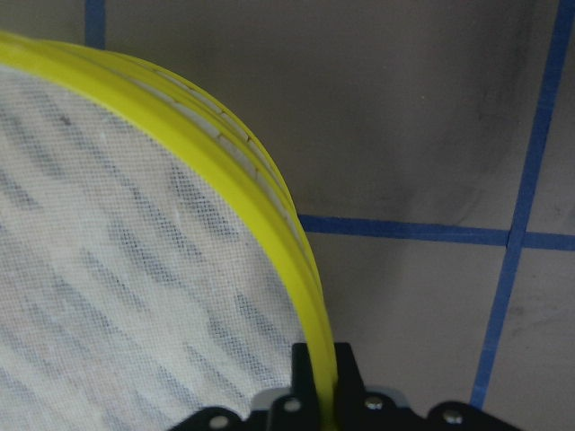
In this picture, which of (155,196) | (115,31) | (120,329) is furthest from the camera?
(115,31)

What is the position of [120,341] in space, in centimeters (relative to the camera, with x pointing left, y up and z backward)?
(7.6, -5.6, -18.8)

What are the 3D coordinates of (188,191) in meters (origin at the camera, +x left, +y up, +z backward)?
(0.039, 0.010, -0.161)

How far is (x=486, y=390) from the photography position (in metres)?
0.274

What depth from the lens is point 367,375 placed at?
0.870 feet

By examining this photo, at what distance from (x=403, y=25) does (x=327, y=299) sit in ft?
0.514

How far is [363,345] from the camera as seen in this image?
10.22 inches

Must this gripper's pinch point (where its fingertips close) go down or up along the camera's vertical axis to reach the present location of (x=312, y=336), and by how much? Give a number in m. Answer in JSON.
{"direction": "up", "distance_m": 0.023}

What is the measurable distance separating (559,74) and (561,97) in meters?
0.012

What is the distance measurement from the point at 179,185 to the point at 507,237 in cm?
19.4

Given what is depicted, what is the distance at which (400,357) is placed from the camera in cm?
26.3

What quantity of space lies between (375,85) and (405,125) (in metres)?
0.027

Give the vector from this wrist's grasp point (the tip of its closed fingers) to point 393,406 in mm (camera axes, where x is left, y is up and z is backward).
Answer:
(-16, 7, 48)

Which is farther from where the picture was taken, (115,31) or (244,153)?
(115,31)

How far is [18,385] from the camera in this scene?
0.190m

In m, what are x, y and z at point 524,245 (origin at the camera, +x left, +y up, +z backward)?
(-0.141, -0.017, -0.249)

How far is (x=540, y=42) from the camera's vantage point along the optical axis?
0.221m

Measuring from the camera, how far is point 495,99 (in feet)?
0.743

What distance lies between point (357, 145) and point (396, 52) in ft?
0.168

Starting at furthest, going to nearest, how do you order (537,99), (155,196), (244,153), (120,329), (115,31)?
(537,99) → (115,31) → (120,329) → (155,196) → (244,153)

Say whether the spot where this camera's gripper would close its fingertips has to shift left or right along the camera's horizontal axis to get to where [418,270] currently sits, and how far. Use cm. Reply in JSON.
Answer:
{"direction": "right", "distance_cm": 6.5}

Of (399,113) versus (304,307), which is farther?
(399,113)

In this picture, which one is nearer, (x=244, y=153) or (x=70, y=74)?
(x=70, y=74)

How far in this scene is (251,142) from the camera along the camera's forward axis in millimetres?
161

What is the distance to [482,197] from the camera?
24.0 cm

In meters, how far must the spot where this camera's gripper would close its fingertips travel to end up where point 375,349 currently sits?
0.112

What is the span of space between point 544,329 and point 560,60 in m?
0.162
